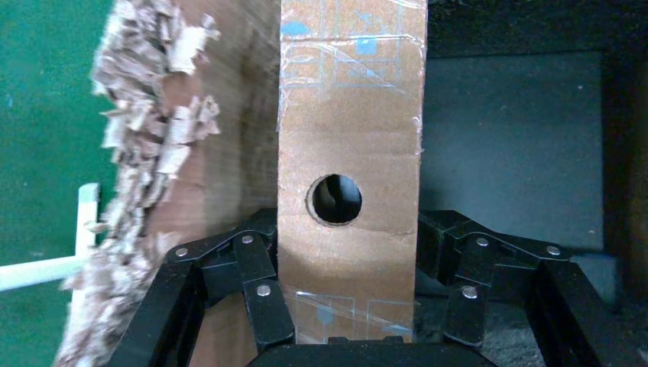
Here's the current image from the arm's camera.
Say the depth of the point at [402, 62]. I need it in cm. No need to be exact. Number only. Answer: 12
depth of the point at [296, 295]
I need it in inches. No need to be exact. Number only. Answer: 5
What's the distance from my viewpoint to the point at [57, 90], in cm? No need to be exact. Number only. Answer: 34
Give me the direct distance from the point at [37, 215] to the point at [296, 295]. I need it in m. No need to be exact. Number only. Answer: 0.38
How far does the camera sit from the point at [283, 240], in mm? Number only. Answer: 128
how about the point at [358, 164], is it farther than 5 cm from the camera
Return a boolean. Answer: True
